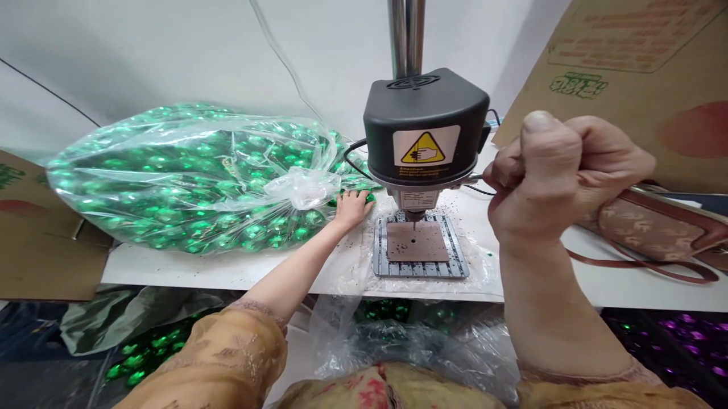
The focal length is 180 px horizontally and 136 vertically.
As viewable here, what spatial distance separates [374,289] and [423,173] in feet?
1.06

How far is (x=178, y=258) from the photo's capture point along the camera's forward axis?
51.1 centimetres

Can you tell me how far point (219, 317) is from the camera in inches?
8.29

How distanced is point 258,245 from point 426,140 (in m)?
0.46

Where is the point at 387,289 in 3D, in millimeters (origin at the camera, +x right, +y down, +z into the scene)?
(49, 213, 336)

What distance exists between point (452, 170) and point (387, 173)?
4.7 cm

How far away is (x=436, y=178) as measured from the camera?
0.13m

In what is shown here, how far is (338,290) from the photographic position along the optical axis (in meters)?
0.35

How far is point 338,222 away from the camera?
0.37m

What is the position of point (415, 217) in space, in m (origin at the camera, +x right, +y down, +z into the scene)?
(0.078, 0.024, 0.257)

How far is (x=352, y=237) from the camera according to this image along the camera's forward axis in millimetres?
444

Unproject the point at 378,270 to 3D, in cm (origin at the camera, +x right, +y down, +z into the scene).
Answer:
(3.2, 16.9, 34.5)

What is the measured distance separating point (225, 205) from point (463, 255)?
49.8 cm

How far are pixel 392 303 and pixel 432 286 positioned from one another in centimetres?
39.2

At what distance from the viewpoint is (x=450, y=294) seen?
1.023 ft

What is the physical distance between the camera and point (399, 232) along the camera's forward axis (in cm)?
38.9

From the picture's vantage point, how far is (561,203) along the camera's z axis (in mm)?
100
